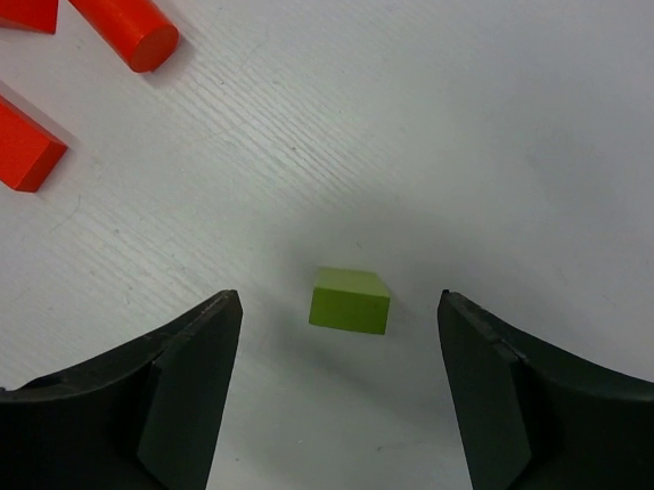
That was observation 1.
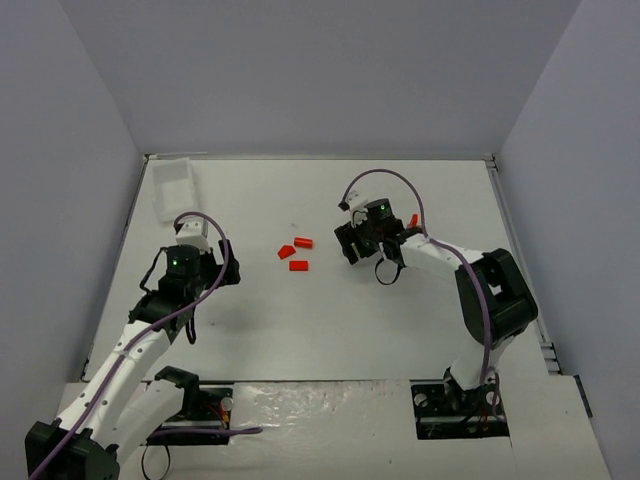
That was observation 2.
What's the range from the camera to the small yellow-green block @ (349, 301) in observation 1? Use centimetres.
14.5 centimetres

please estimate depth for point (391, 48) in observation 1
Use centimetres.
18.5 centimetres

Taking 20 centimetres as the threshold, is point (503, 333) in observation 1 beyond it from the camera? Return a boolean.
false

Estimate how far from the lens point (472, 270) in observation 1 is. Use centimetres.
19.2 centimetres

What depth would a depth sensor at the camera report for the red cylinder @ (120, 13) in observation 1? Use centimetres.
16.3 centimetres

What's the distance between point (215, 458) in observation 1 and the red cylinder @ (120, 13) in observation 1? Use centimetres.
18.4 centimetres

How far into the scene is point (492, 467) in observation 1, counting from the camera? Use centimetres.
9.7 centimetres

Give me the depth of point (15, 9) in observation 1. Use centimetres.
17.7 centimetres

